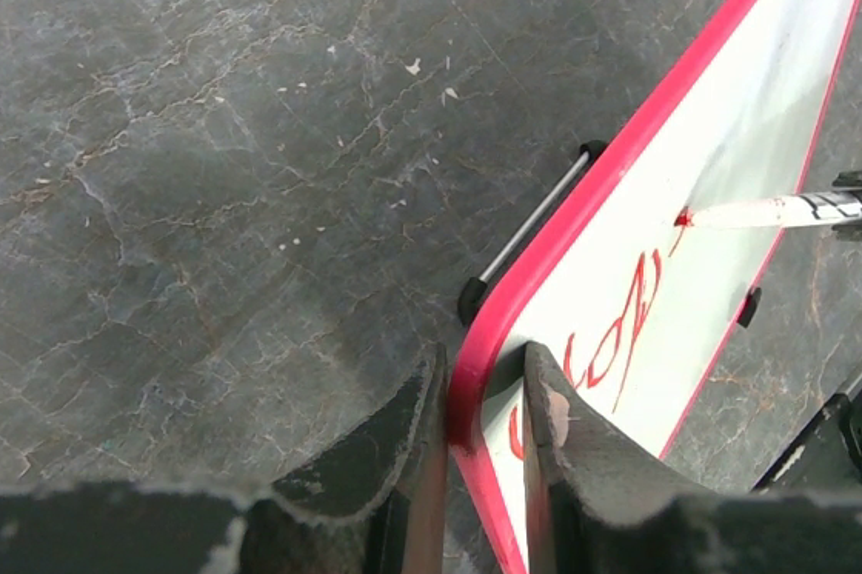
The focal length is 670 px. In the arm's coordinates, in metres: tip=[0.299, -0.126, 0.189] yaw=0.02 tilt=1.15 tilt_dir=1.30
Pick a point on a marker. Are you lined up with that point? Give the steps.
Marker: pixel (844, 205)
Going straight down, the gripper lands at: (277, 380)
Error right in the picture ≈ 0.121 m
Error up in the picture ≈ 0.050 m
Picture right, in the arm's axes = (cos(yaw), sin(yaw)) = (cos(0.02), sin(0.02)) = (1.000, 0.020)
Picture up, in the arm's axes = (-sin(yaw), cos(yaw)) = (-0.020, 1.000)
Move = error right × picture right + error up × picture up = 0.121 × (1.000, 0.020) + 0.050 × (-0.020, 1.000) = (0.120, 0.052) m
Target = tip + move = (0.299, -0.126) + (0.120, 0.052) = (0.419, -0.074) m
Distance to move = √(0.120² + 0.052²) = 0.131 m
Lined up (within 0.02 m)? 0.131 ≥ 0.02, so no
